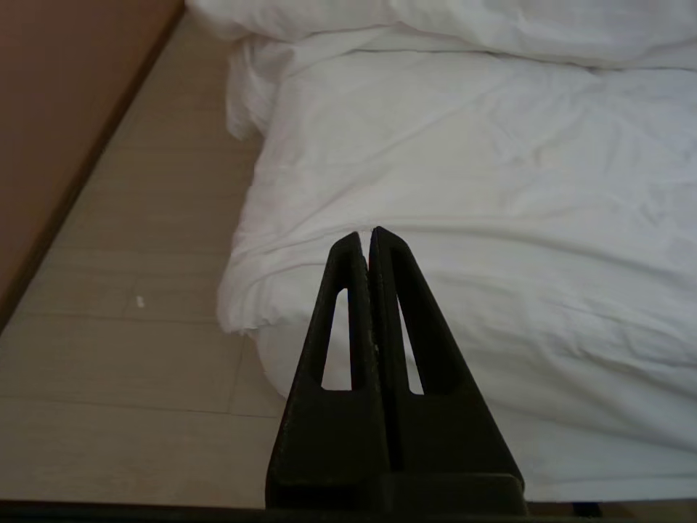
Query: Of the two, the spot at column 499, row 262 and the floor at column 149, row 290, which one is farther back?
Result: floor at column 149, row 290
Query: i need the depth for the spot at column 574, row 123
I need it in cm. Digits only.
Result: 52.1
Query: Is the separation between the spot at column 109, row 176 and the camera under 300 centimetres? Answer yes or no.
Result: yes
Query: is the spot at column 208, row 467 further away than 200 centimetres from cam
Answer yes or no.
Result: no
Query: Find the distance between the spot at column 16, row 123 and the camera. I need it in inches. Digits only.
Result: 41.2
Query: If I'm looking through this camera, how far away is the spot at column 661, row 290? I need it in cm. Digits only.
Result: 40.2
